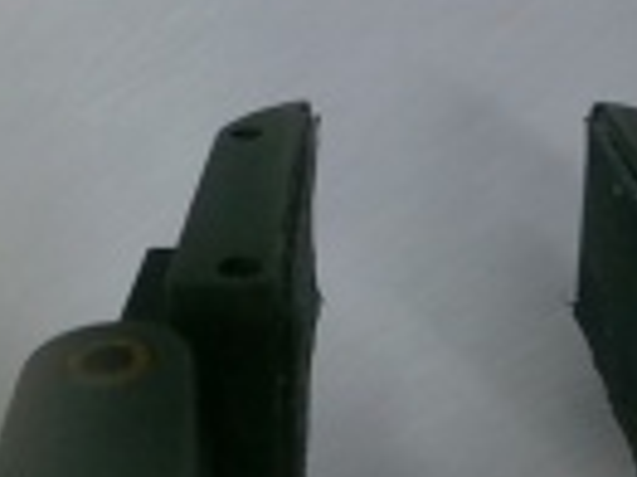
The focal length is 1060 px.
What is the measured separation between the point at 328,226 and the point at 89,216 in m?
0.040

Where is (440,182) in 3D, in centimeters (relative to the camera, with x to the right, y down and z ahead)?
(1.8, -0.9, 16.0)

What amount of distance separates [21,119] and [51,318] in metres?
0.038

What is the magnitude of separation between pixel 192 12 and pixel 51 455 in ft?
0.421

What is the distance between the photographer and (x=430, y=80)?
0.164 meters

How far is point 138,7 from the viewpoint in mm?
185

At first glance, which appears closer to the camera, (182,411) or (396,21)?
(182,411)

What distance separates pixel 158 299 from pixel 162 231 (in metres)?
0.083

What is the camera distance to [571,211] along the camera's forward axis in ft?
0.488

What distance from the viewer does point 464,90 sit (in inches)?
6.39

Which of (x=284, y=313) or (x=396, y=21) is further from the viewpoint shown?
(x=396, y=21)

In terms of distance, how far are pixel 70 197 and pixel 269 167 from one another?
0.306 ft

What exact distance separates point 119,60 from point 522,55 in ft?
0.229

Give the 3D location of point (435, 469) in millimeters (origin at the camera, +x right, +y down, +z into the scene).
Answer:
(16, 31, 146)

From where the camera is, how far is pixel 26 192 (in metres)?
0.180

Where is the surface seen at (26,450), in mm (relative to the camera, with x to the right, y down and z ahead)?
(-17, 12, 65)

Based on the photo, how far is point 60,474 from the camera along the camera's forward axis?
62 millimetres

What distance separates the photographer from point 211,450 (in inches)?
3.15

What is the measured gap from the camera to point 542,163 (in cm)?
15.6

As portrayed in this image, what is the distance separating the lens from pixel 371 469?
148 millimetres
